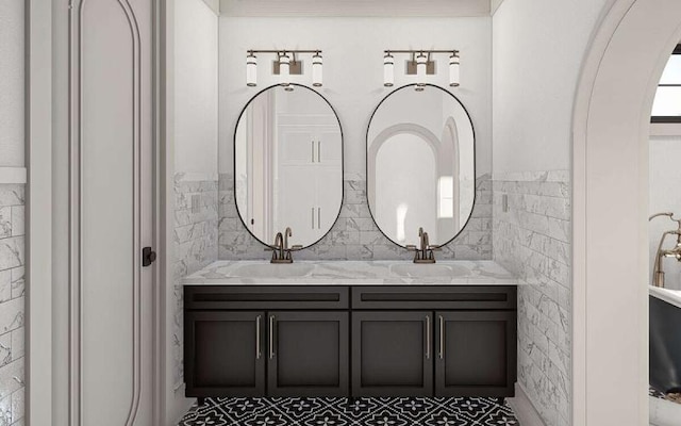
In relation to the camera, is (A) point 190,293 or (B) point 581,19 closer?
(B) point 581,19

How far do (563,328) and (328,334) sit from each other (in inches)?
51.0

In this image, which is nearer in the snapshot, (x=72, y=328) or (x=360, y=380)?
(x=72, y=328)

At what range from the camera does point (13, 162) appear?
64.1 inches

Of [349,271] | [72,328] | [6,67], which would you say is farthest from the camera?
[349,271]

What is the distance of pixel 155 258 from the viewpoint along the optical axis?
9.00 ft

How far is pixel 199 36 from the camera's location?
3.31 meters

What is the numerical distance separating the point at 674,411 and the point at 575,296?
106 cm

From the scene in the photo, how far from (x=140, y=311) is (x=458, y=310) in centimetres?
167

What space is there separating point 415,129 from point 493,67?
2.12 feet

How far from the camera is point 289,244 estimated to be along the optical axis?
3.69 meters

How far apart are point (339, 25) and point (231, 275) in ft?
5.93

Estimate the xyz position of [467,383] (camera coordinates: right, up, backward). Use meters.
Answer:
(0.71, -0.96, -3.09)

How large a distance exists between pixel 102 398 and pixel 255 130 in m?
2.00

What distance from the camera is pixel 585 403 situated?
7.07 ft

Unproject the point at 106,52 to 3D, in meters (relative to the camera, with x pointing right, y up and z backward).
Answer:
(-0.96, 0.65, -2.26)

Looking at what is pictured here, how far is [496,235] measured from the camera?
11.8 ft

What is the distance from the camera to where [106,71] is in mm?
2258

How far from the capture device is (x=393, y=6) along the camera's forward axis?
3.65 metres

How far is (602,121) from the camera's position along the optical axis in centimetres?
213

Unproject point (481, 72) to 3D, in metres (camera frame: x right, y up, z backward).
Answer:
(0.94, 0.93, -3.68)

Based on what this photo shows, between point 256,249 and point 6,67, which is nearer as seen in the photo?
point 6,67

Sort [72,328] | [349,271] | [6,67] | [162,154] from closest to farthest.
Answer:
[6,67] < [72,328] < [162,154] < [349,271]
